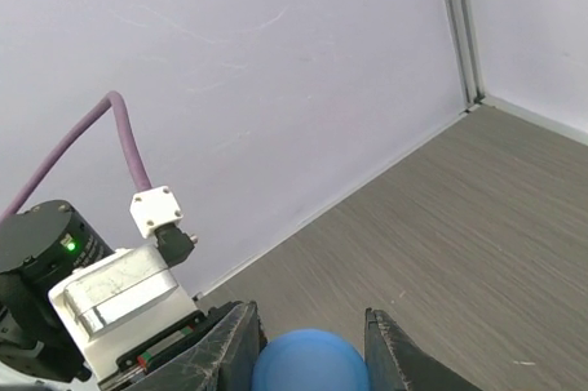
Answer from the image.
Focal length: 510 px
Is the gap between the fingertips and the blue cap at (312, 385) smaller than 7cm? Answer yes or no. Yes
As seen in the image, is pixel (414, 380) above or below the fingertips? Below
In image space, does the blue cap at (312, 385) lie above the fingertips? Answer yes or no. No
